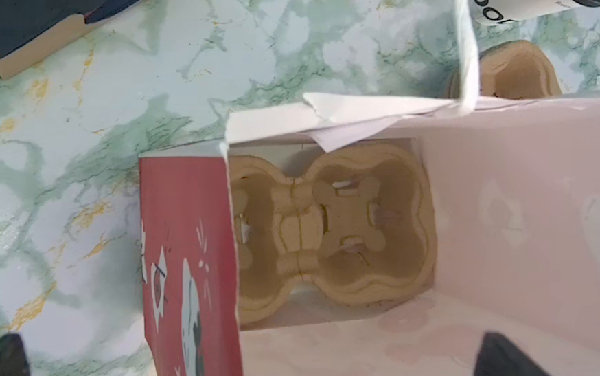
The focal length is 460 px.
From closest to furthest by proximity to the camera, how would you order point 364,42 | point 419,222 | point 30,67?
point 30,67
point 419,222
point 364,42

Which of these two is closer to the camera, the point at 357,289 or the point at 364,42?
the point at 357,289

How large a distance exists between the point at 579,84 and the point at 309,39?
0.330 metres

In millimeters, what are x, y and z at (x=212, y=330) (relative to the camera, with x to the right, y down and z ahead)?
(-24, 35, 132)

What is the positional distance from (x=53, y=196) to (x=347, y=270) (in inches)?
8.80

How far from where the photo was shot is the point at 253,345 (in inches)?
12.77

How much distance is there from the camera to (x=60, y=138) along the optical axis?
0.317m

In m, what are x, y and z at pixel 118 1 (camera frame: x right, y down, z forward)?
(-0.132, -0.128, 0.307)

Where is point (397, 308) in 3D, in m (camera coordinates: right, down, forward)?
(0.068, 0.078, 0.370)

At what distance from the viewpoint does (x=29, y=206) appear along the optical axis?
0.310 meters

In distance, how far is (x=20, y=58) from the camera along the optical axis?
0.271m

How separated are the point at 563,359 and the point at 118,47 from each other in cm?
33.0

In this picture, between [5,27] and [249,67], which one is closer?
[5,27]

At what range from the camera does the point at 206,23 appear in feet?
1.183

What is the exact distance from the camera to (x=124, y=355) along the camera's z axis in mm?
343

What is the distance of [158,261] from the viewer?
0.234m

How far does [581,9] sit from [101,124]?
1.773 feet

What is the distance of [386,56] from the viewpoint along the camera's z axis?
0.436 metres

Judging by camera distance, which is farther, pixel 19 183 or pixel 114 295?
pixel 114 295

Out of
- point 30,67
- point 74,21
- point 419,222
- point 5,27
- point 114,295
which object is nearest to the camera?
point 5,27

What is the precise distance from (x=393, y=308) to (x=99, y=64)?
277 millimetres

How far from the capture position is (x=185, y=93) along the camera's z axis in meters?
0.355

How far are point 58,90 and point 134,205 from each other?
0.099 m
